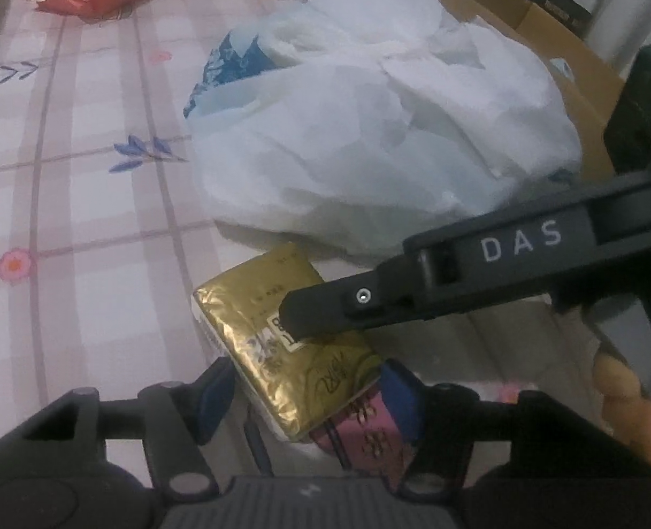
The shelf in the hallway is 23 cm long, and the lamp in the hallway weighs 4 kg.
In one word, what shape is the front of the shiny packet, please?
Rectangular

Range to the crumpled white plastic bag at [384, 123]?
0.174 metres.

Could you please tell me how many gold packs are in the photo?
There is one gold pack.

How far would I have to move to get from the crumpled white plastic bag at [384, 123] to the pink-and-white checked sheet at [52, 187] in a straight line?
0.189 metres.

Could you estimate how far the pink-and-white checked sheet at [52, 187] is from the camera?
0.190 metres.

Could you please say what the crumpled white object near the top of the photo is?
A plastic bag

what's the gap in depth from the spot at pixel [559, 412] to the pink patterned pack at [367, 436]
0.085 metres.

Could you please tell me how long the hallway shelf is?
The hallway shelf is 23 cm long.

